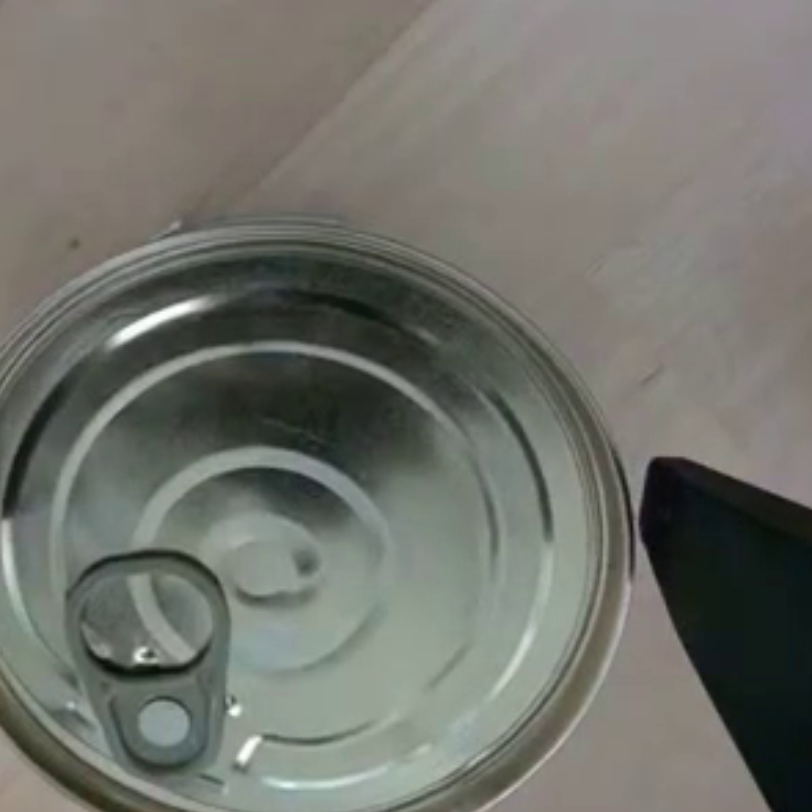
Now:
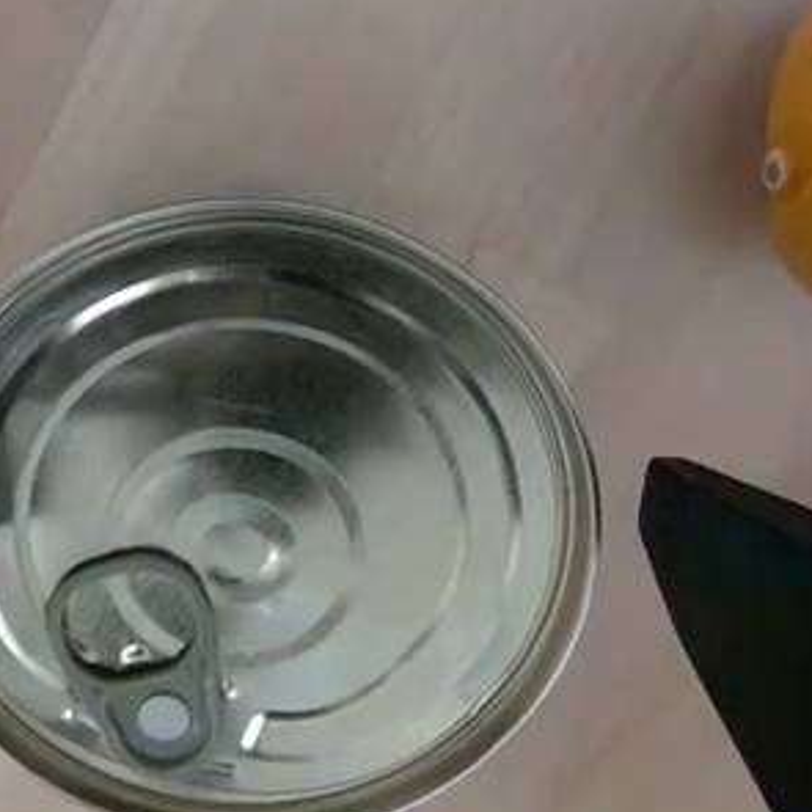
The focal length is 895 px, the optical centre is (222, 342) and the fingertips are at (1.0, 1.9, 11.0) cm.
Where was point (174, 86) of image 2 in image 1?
[423, 141]
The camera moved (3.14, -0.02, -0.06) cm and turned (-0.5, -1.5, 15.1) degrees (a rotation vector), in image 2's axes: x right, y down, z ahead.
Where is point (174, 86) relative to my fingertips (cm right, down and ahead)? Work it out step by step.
In image 1: (423, 141)
Lens distortion: small
Corrected for the turn = (423, 141) rotated by (0.5, 1.5, -15.1) degrees = (387, 83)
Parallax in x = 387 - 174 = 213 px
Pixels from centre = 387 - 222 = 165 px
Depth = (focal length * move right - pixels from centre * move ahead) / parallax = (895 * 3.14 - 165 * (-0.06)) / 213 = (2810.3 - (-9.9)) / 213 = 2820.2 / 213 = 13.2 cm
Right of the camera = (x - centre x) * depth / focal length = (174 - 222) * 13.2 / 895 = -0.7 cm
Down from the camera = (y - centre y) * depth / focal length = (86 - 342) * 13.2 / 895 = -3.8 cm
From the fingertips = (right, down, depth) - fingertips = (-0.7, -3.8, 13.2) - (1.0, 1.9, 11.0) = (-1.7, -5.7, 2.2) cm
Between the fingers? no
